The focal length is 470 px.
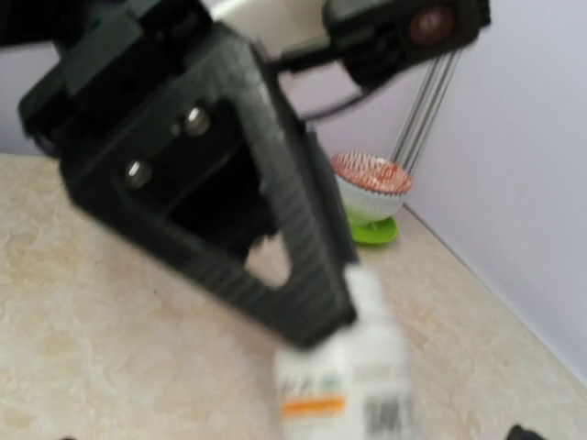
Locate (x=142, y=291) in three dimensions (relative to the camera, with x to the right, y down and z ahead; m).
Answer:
(-0.131, 0.064, 0.406)

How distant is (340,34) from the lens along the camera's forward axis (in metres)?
0.14

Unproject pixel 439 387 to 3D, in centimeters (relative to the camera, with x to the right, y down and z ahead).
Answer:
(14.2, 15.7, 41.4)

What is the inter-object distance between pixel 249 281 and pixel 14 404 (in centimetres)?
26.2

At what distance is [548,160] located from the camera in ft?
1.91

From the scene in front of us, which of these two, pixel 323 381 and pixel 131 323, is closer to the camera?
pixel 323 381

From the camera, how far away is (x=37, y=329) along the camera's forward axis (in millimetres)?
328

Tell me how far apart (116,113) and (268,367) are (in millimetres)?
299

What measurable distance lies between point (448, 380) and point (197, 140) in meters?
0.40

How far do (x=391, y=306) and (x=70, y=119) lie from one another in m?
0.44

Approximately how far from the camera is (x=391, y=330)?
100 millimetres

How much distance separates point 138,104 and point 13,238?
36.7 cm

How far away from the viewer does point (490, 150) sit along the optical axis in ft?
2.21

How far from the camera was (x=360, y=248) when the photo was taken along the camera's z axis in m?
0.60

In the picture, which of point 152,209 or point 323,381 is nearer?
point 323,381

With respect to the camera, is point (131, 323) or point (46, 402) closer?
point (46, 402)

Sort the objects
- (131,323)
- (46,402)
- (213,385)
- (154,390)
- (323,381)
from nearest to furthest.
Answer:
(323,381)
(46,402)
(154,390)
(213,385)
(131,323)

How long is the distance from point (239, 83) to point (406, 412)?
8.4cm

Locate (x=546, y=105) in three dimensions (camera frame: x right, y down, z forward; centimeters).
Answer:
(35.3, -15.7, 58.4)

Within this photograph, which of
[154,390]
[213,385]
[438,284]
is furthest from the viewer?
[438,284]

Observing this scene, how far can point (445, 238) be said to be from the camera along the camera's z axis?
75.0 cm

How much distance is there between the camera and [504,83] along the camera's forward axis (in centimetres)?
64.9

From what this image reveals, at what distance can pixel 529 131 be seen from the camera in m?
0.61
